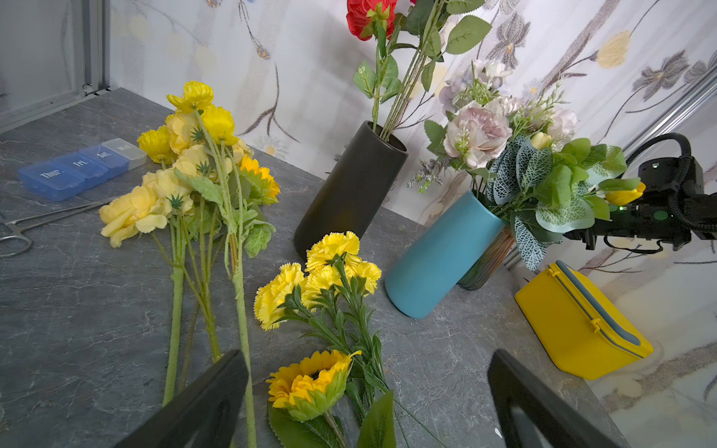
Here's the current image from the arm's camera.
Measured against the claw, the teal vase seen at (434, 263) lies right.
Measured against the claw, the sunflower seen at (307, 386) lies left.
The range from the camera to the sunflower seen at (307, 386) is eight inches.
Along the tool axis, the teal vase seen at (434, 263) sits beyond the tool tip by ten inches.
